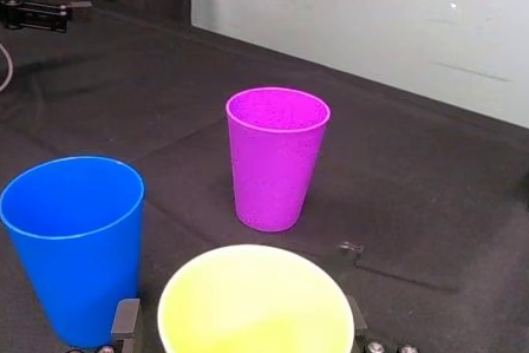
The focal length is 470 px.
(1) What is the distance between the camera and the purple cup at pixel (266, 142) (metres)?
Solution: Depth: 0.263 metres.
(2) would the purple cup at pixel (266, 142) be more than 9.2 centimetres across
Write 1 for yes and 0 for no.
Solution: 0
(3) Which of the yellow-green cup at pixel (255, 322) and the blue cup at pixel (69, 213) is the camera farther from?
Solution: The blue cup, by depth.
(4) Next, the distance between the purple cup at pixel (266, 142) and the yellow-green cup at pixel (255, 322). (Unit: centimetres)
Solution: Close to 10.8 centimetres.
